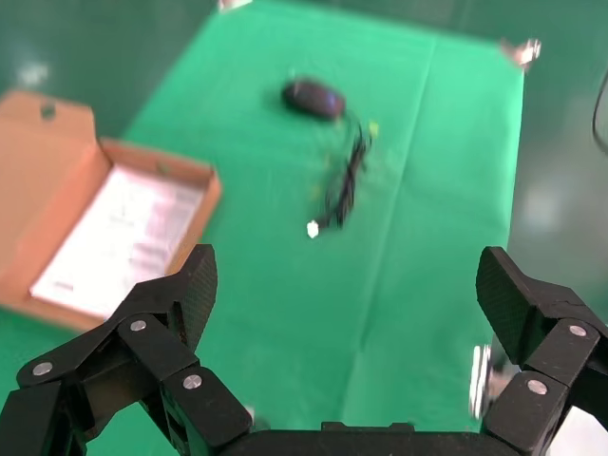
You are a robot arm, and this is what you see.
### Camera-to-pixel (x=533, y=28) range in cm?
The scene depth at pixel (x=533, y=28) is 75.2 cm.

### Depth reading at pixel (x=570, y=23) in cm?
The photo places pixel (x=570, y=23) at a depth of 76.0 cm.

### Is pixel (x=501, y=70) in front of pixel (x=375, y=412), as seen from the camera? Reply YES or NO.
NO

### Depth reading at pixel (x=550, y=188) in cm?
In camera coordinates, pixel (x=550, y=188) has a depth of 57.2 cm.

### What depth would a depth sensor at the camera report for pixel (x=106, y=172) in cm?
Pixel (x=106, y=172) sits 58.2 cm from the camera.

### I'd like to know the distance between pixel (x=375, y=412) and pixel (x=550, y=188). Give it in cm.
Pixel (x=375, y=412) and pixel (x=550, y=188) sit about 40.0 cm from each other.

